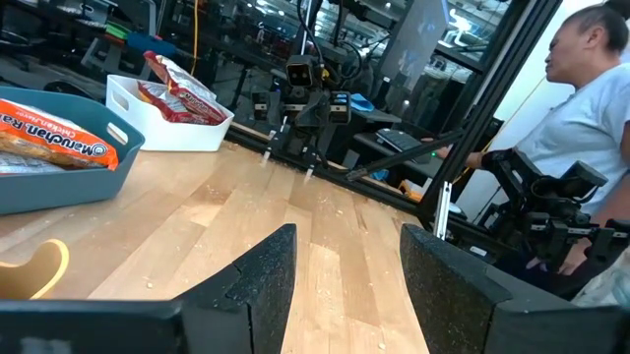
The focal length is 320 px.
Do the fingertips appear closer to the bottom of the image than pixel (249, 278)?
no
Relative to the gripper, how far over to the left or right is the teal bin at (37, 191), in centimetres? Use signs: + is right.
-27.8
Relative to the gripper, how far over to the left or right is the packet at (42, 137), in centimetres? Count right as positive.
-26.6
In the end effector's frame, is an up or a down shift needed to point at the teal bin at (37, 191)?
down
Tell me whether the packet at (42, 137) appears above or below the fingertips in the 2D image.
above
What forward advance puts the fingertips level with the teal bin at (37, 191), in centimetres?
18.1
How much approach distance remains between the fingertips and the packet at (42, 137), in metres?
0.191
